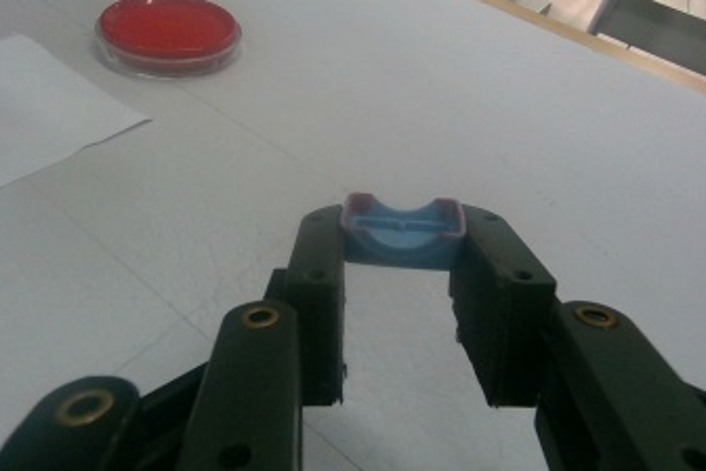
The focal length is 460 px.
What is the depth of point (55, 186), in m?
0.185
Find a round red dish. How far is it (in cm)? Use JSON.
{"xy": [164, 34], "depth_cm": 25.7}
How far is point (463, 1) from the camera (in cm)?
41.2
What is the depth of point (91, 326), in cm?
14.7
